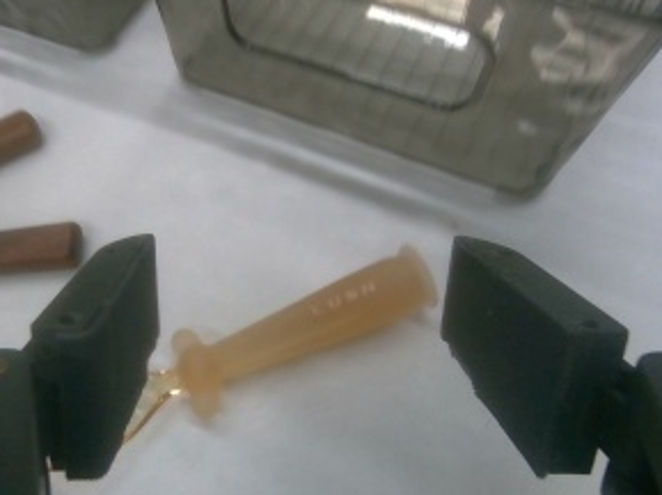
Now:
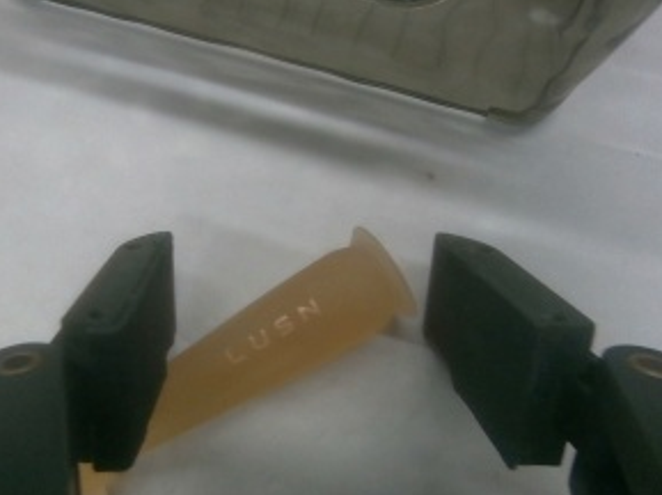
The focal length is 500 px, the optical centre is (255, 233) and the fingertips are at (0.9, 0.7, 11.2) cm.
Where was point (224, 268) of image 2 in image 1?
[307, 267]
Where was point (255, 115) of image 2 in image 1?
[337, 174]
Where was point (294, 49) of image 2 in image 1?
[367, 135]
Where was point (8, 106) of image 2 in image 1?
[173, 152]
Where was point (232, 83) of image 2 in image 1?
[323, 153]
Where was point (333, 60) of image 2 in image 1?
[394, 145]
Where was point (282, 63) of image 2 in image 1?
[359, 143]
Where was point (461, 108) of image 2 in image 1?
[479, 183]
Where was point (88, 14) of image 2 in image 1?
[231, 102]
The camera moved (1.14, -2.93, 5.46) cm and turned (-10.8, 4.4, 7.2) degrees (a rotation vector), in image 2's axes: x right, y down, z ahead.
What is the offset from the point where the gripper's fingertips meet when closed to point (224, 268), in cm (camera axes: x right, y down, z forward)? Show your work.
Same point in image 1: (307, 267)
Lens distortion: small
With the camera's turn undone = (307, 267) rotated by (10.8, -4.4, -7.2) degrees = (267, 168)
Disparity in y = 168 − 268 = -100 px
Pixels from centre = 168 − 233 = -65 px
Depth = (focal length × move down − pixels from centre × move ahead) ÷ disparity = (500 × (-2.93) − (-65) × 5.46) ÷ (-100) = (-1465 − (-354.9)) ÷ (-100) = -1110.1 ÷ (-100) = 11.1 cm
Right of the camera = (x − centre x) × depth ÷ focal length = (224 − 255) × 11.1 ÷ 500 = -0.7 cm
Down from the camera = (y − centre y) × depth ÷ focal length = (268 − 233) × 11.1 ÷ 500 = 0.8 cm
Offset = (right, down, depth) − fingertips = (-0.7, 0.8, 11.1) − (0.9, 0.7, 11.2) = (-1.6, 0.1, -0.1) cm
If I closed now, would that point be between the fingertips? yes
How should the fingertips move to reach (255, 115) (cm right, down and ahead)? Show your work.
Same point in image 1: (337, 174)
Lens distortion: small
With the camera's turn undone = (337, 174) rotated by (10.8, -4.4, -7.2) degrees = (286, 68)
Disparity in y = 68 − 115 = -47 px
Pixels from centre = 68 − 233 = -165 px
Depth = (focal length × move down − pixels from centre × move ahead) ÷ disparity = (500 × (-2.93) − (-165) × 5.46) ÷ (-47) = (-1465 − (-900.9)) ÷ (-47) = -564.1 ÷ (-47) = 12.0 cm
Right of the camera = (x − centre x) × depth ÷ focal length = (255 − 255) × 12.0 ÷ 500 = 0.0 cm
Down from the camera = (y − centre y) × depth ÷ focal length = (115 − 233) × 12.0 ÷ 500 = -2.8 cm
Offset = (right, down, depth) − fingertips = (0.0, -2.8, 12.0) − (0.9, 0.7, 11.2) = (-0.9, -3.5, 0.8) cm
If I closed now, would that point be between the fingertips? no
